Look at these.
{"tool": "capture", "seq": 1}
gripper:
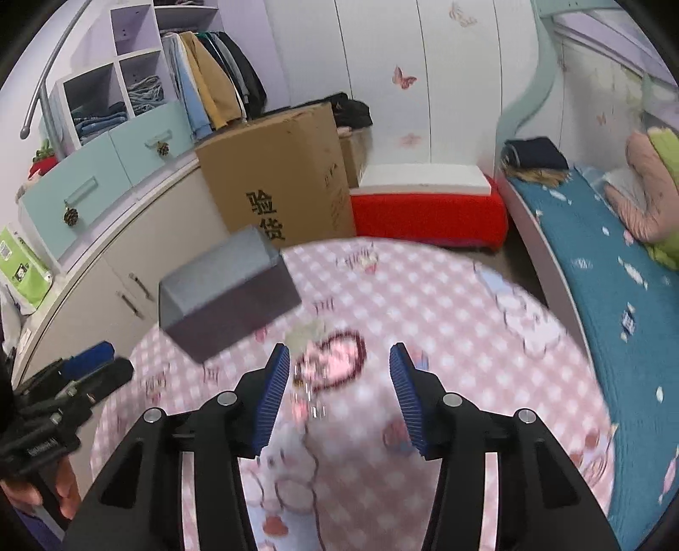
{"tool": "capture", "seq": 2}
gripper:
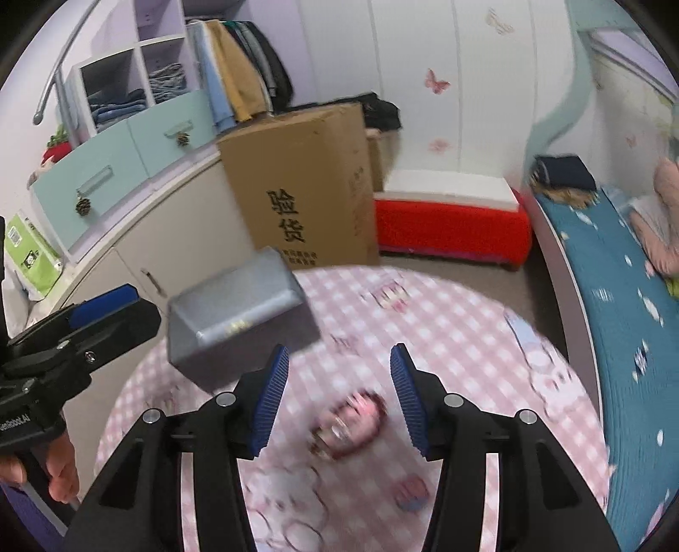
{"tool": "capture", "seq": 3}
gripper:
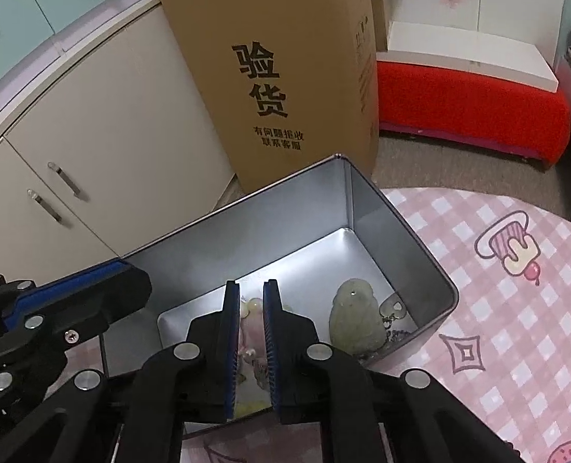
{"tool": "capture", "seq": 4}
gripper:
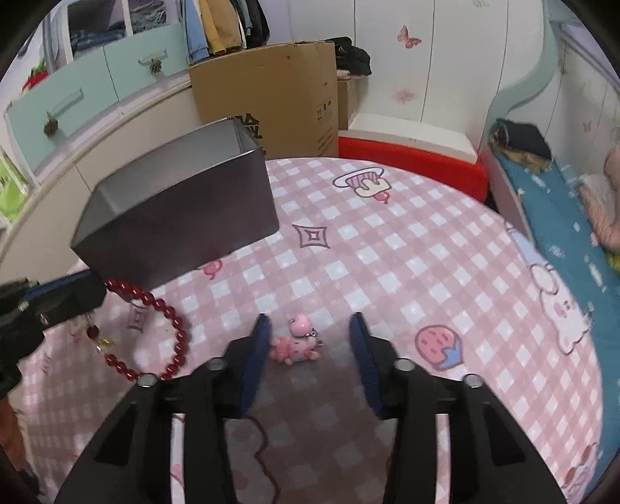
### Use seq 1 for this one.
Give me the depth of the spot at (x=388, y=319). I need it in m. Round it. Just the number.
0.26

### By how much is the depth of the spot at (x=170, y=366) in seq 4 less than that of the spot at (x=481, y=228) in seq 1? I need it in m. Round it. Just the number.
1.02

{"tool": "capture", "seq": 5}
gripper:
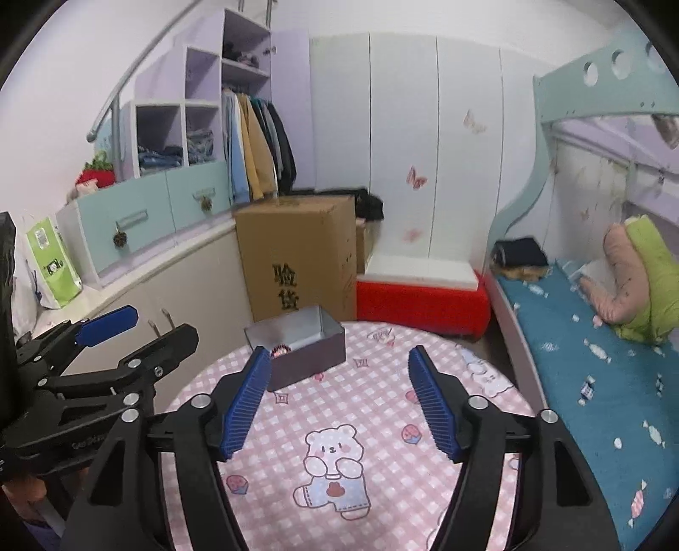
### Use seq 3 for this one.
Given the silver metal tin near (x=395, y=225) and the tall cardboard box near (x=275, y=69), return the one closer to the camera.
silver metal tin

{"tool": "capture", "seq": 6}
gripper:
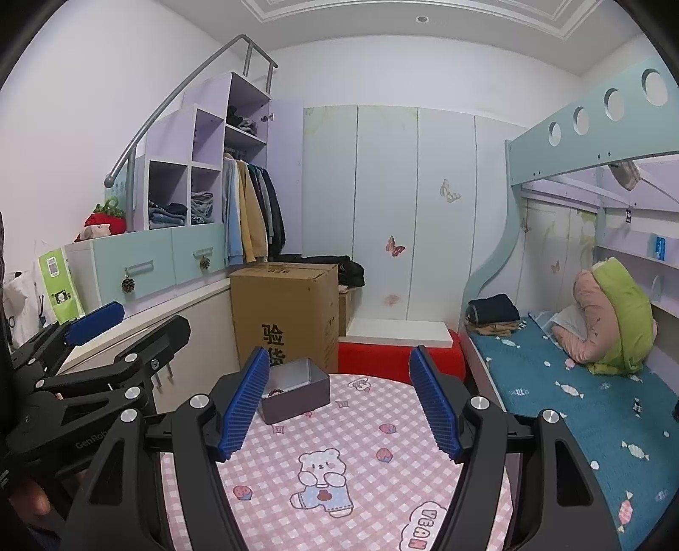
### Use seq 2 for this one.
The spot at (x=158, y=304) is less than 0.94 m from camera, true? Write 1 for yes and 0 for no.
1

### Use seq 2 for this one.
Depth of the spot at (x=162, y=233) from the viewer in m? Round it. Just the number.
0.67

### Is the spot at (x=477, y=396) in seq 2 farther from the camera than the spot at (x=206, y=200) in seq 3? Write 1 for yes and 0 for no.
0

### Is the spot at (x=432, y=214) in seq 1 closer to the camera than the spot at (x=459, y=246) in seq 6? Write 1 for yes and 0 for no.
1

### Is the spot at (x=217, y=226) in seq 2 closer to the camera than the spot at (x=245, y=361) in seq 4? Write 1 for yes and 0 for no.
0

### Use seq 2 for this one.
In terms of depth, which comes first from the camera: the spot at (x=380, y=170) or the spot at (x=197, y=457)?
spot at (x=197, y=457)

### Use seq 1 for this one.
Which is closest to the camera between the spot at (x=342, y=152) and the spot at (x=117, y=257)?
spot at (x=117, y=257)

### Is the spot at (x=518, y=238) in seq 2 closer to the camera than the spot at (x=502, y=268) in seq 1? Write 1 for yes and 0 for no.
1

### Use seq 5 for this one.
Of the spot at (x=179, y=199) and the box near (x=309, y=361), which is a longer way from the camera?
spot at (x=179, y=199)

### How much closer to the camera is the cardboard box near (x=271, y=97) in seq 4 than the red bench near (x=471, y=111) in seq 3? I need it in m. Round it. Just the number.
0.32

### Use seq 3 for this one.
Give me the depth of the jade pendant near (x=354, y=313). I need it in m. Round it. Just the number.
0.17

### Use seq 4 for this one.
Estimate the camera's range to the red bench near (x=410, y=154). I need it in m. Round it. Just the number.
0.95

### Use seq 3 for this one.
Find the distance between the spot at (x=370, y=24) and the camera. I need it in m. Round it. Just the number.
0.72

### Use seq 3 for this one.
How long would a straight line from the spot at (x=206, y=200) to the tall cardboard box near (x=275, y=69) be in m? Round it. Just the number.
0.52

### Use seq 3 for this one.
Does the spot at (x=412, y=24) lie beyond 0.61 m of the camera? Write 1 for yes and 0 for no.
1

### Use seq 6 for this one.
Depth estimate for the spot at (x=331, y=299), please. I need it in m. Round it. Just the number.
1.25

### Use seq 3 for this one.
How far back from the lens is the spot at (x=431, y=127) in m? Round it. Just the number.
1.05

